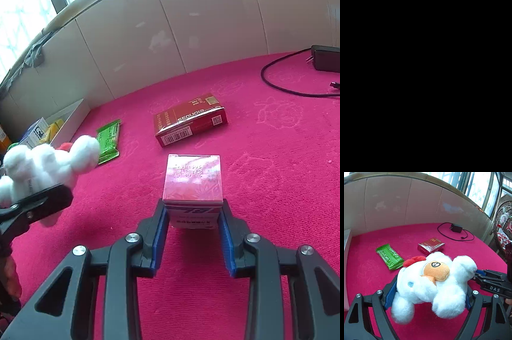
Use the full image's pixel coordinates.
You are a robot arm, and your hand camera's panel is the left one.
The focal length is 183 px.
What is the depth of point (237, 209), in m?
0.138
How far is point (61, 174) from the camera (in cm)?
12.2
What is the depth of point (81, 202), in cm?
19.8
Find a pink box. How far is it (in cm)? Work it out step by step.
Pixel: (193, 180)
Opposite edges: (163, 191), (222, 192)
Size in pixels = √((222 − 163)² + (192 − 191)²) = 59 px
True size ≈ 3.3 cm
Depth = focal length × true size / size in pixels = 183 × 3.3 / 59 = 10.2 cm
